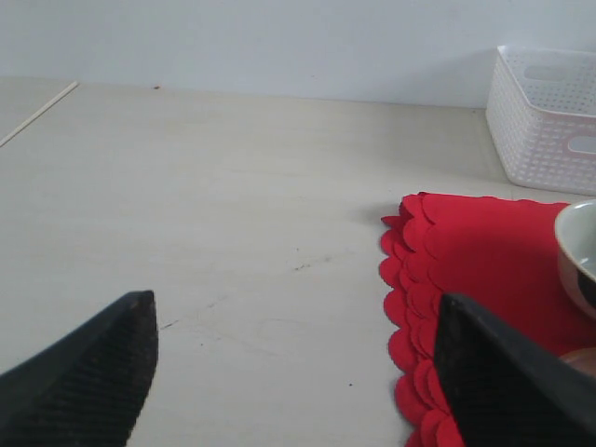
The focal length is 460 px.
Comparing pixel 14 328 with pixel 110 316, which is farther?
pixel 14 328

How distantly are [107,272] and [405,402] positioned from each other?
0.222 m

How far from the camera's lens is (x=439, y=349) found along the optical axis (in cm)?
11.8

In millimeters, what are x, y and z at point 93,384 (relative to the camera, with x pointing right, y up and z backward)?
(-38, -34, -86)

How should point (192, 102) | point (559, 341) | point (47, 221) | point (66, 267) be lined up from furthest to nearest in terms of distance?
1. point (192, 102)
2. point (47, 221)
3. point (66, 267)
4. point (559, 341)

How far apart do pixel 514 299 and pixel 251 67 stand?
42.8 centimetres

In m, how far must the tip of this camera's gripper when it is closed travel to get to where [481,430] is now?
0.046

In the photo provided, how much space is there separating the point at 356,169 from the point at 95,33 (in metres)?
0.386

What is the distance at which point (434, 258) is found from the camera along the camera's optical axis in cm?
34.4

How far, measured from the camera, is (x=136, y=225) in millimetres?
381

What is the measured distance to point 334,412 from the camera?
10.03 inches

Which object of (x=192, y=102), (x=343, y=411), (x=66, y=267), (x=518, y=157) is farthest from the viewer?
(x=192, y=102)

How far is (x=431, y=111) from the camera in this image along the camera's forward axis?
0.599 metres

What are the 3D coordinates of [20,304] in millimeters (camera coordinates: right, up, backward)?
(-184, -68, -309)

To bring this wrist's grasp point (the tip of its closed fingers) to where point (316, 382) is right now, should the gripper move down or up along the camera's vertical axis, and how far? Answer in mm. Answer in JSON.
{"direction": "down", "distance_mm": 73}

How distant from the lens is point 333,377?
10.71 inches

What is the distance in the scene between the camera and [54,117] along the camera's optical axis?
0.536m

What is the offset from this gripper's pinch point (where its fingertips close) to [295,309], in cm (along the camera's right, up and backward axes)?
(-0.2, -4.1, -19.4)

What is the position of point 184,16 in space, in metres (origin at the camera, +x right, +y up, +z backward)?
(-0.138, 0.230, -0.570)

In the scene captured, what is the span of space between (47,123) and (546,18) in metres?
0.585

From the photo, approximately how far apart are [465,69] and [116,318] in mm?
575

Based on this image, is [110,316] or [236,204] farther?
[236,204]

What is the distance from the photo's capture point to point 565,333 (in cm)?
29.1

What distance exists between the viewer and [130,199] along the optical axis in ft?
1.346

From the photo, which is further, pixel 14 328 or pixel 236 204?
pixel 236 204

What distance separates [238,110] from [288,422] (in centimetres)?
40.8

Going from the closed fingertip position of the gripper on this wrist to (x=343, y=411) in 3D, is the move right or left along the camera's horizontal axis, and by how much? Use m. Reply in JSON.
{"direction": "right", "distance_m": 0.024}
